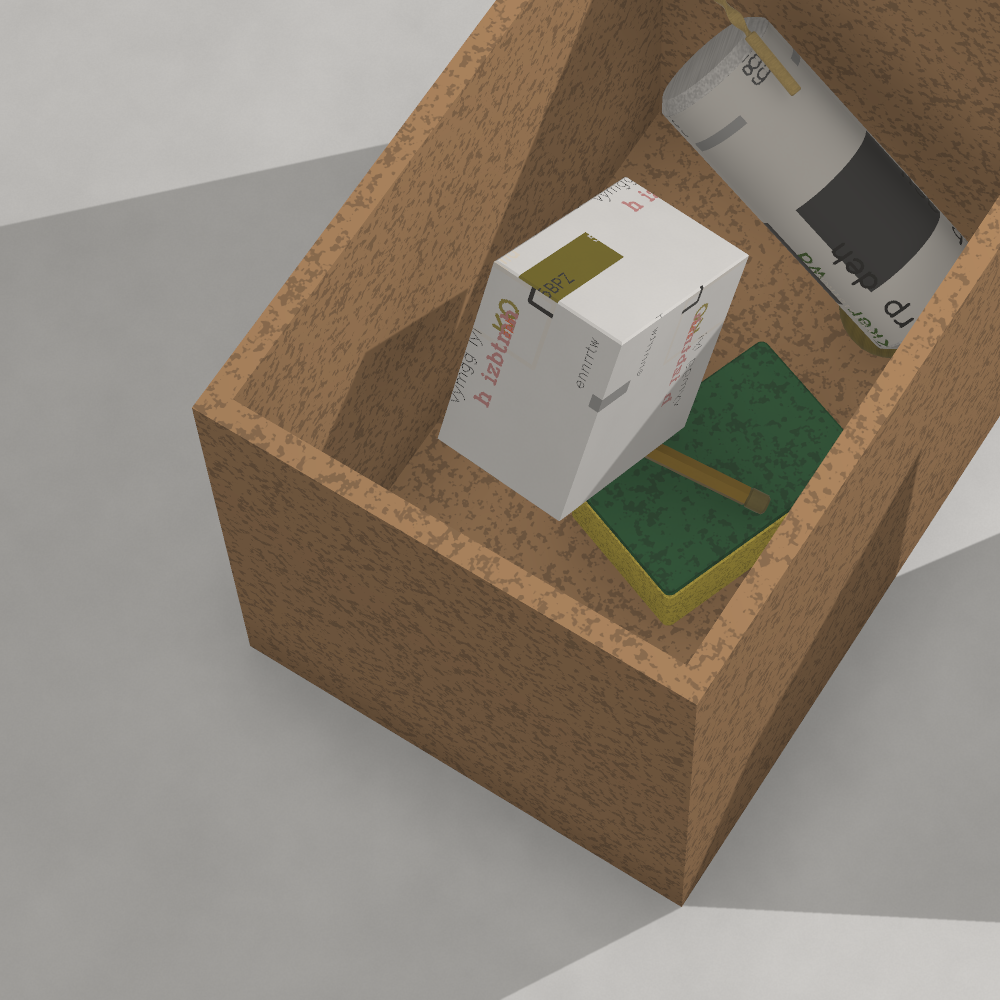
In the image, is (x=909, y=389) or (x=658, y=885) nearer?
(x=909, y=389)

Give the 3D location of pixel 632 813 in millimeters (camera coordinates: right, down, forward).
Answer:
(48, 114, 1281)

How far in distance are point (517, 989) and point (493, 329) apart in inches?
9.95

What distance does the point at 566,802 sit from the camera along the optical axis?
1.317 m

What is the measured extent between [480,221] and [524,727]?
200mm

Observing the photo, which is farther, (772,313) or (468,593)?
(772,313)

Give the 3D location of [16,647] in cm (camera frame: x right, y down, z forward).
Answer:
(-19.1, 5.8, 139.3)

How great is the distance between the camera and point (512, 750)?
4.272ft

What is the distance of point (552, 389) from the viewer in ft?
4.180

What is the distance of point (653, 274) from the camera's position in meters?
1.282

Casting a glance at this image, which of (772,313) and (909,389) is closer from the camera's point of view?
(909,389)

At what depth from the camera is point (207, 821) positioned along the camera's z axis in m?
1.362

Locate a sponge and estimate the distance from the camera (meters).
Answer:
[696, 523], 1.363 meters

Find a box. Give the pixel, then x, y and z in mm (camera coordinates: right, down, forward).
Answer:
(590, 346), at (32, -55, 1255)

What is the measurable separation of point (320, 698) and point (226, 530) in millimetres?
123

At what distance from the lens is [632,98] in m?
1.434

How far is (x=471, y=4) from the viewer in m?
1.508

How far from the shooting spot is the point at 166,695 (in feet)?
4.539

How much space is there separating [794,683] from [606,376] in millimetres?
141
